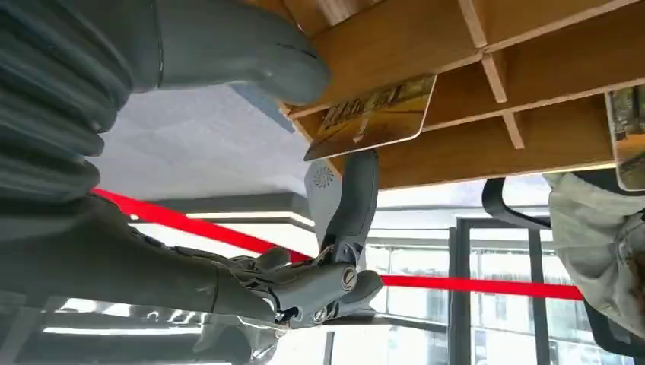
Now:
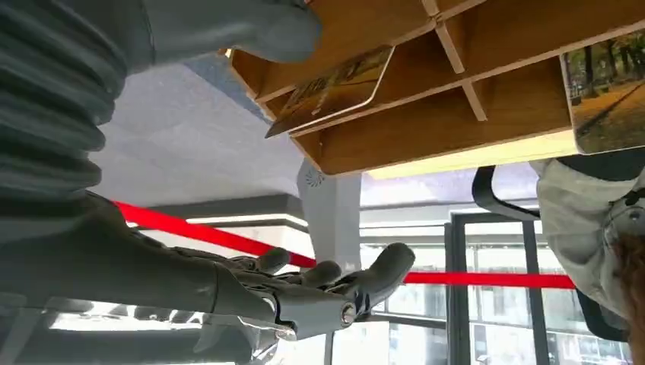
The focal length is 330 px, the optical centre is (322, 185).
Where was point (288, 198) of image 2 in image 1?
[293, 196]
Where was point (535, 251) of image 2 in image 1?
[540, 259]
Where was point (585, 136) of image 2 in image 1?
[628, 172]
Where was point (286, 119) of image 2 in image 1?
[324, 141]
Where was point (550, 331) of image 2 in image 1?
[552, 340]
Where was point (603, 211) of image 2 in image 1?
[617, 225]
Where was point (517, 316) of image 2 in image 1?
[519, 323]
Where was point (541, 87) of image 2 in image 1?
[582, 119]
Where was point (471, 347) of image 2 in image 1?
[471, 351]
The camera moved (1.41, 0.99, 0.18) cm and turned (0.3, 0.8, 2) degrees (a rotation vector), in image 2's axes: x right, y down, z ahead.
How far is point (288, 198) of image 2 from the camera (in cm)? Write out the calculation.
Match in image 1: (293, 196)
Lens distortion: small
Corrected for the turn = (293, 196) rotated by (-0.3, -0.8, -2) degrees = (289, 199)
Parallax in x = 289 − 288 = 1 px, too small to triangulate
Depth ≈ 364.2 cm
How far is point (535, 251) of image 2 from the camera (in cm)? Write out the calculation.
Match in image 1: (540, 259)
Lens distortion: small
Corrected for the turn = (540, 259) rotated by (-0.3, -0.8, -2) degrees = (536, 253)
Parallax in y = 253 − 251 = 2 px, too small to triangulate
Depth ≈ 266.2 cm
